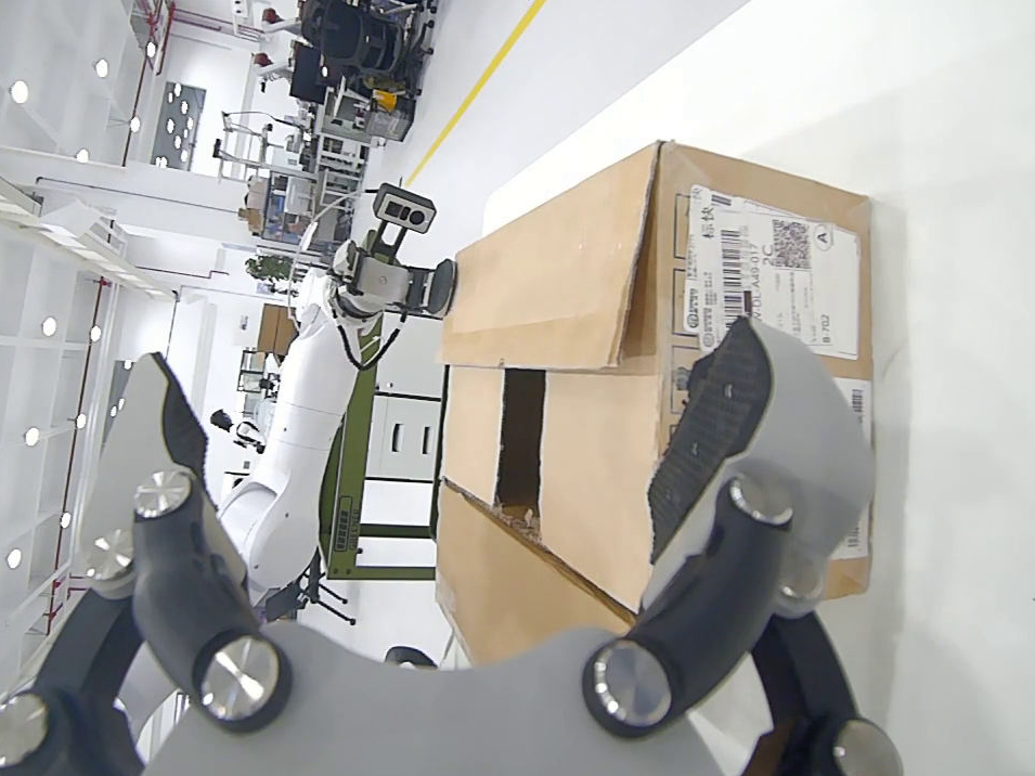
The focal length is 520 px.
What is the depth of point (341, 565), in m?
1.010
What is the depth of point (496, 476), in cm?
40.4
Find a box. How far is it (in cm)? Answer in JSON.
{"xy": [583, 315], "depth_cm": 29.6}
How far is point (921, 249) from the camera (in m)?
0.271
